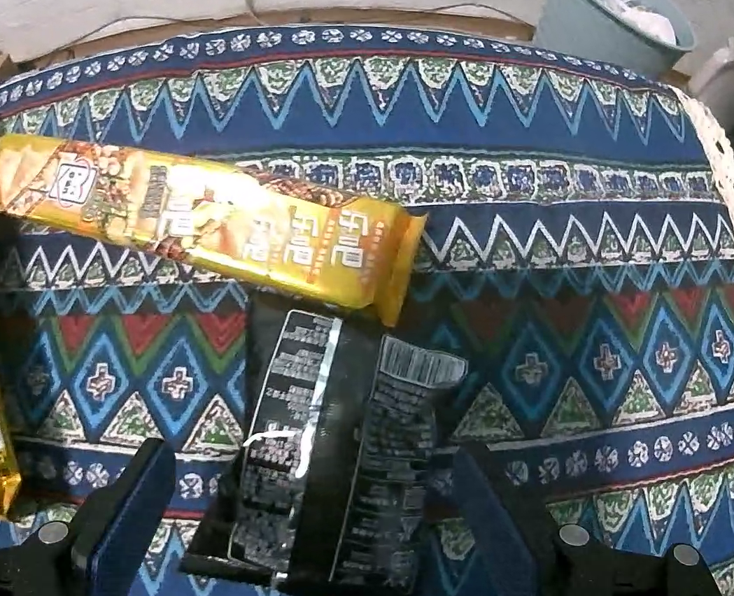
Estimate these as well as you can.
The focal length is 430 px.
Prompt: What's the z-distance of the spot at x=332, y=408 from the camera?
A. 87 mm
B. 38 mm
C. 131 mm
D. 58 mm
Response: C.

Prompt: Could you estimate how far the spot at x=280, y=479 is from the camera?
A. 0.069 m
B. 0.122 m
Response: B.

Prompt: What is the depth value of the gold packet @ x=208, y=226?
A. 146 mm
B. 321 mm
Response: A.

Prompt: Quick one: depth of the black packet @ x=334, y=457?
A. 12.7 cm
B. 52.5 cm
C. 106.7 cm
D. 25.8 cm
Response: A.

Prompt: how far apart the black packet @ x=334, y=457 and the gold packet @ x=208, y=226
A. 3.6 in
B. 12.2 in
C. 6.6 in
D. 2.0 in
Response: A.

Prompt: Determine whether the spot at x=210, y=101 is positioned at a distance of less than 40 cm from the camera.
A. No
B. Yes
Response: B.

